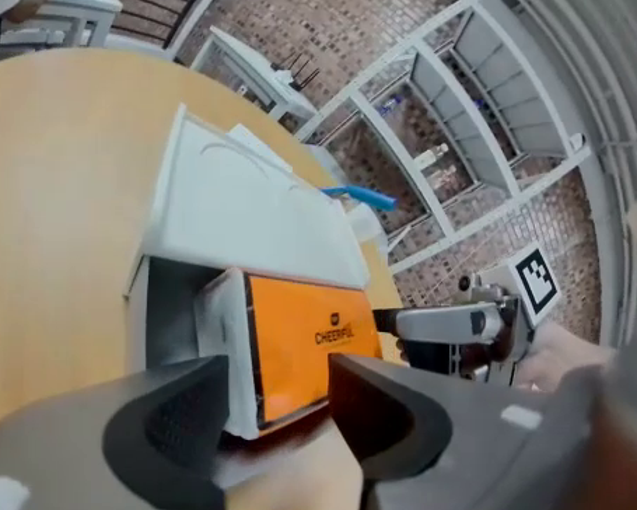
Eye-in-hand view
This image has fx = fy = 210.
Work out how far the spot at (87,360) is from the camera's viewpoint. Use inches. Reply in plain English.
The camera sees the spot at (87,360) at a depth of 3.1 inches.

Work out how far the spot at (303,93) is from the camera's viewpoint. Use inches. Reply in plain English.
The camera sees the spot at (303,93) at a depth of 63.0 inches.

Work out how far the spot at (125,224) is from the camera's viewpoint. Use inches. Reply in plain English.
The camera sees the spot at (125,224) at a depth of 5.3 inches.

Work out how far the spot at (224,70) is from the camera's viewpoint. Use inches. Reply in plain English.
The camera sees the spot at (224,70) at a depth of 39.8 inches.

Work out how far the spot at (122,257) is from the camera's viewpoint. Use inches. Reply in plain English.
The camera sees the spot at (122,257) at a depth of 5.0 inches.

Work out how far the spot at (412,289) is from the camera's viewpoint. Use inches. Reply in plain English.
The camera sees the spot at (412,289) at a depth of 80.7 inches.

Estimate the real-world distance between the spot at (125,224) and the spot at (303,93). Use inches. Reply in plain English.
Going straight from the spot at (125,224) to the spot at (303,93) covers 79.8 inches.

